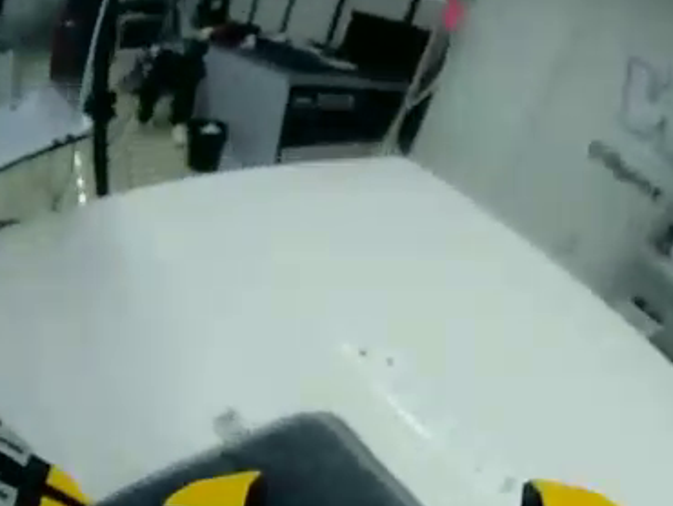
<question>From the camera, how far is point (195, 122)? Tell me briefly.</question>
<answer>The range from the camera to point (195, 122) is 8.0 ft.</answer>
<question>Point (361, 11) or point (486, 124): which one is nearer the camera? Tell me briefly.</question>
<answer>Between point (361, 11) and point (486, 124), the one closer to the camera is point (486, 124).</answer>
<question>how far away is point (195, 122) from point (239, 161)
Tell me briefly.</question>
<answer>Straight-line distance, point (239, 161) to point (195, 122): 1.4 ft.</answer>
